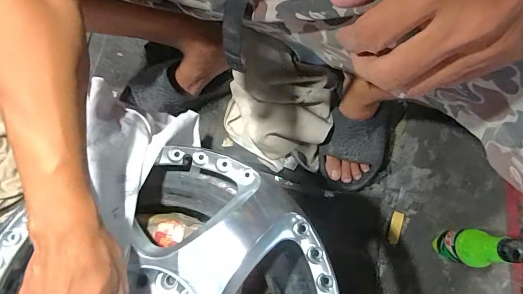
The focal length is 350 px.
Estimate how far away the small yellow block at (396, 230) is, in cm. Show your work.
Endpoints: (400, 211), (391, 244)
Actual size ≈ 6.2 cm
Apparent size = √((400 - 391)² + (244 - 211)²) = 34 px
Depth = focal length × actual size / apparent size = 350 × 6.2 / 34 = 63.8 cm
